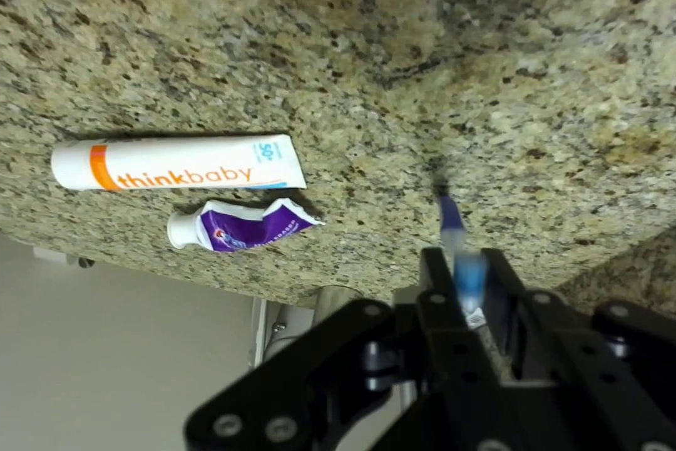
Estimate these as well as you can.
length estimate for the white tube at [240, 161] ... 15.9 centimetres
the white tube at [240, 161] observed depth ... 29.5 centimetres
width of the white tube at [240, 161] in scene ... 3.3 centimetres
